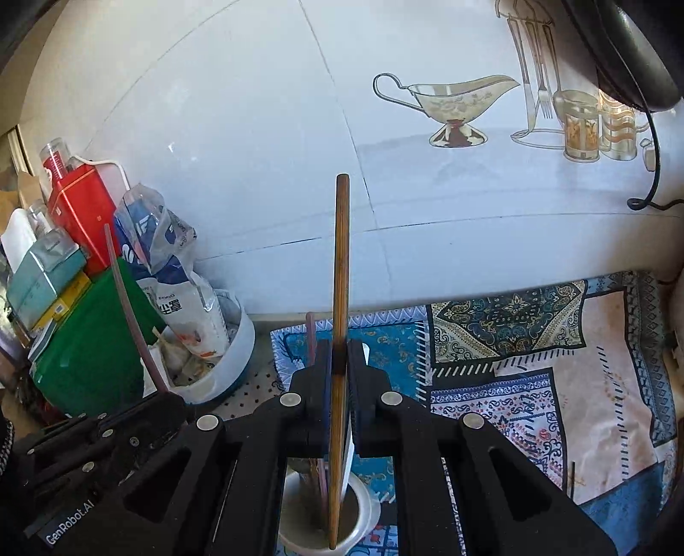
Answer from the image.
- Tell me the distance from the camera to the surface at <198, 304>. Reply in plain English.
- The surface at <198, 304> has a depth from the camera of 28.2 cm.
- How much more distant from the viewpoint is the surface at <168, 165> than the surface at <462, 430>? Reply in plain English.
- The surface at <168, 165> is more remote from the camera than the surface at <462, 430> by 21.2 cm.
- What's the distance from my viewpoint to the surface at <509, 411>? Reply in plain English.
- The range from the camera to the surface at <509, 411> is 23.4 cm.
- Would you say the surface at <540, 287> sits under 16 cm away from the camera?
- Nope
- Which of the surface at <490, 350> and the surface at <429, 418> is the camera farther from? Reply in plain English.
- Of the pair the surface at <490, 350> and the surface at <429, 418>, the one farther out is the surface at <490, 350>.
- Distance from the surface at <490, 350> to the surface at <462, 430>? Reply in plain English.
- Straight-line distance, the surface at <462, 430> to the surface at <490, 350>: 30.4 cm.
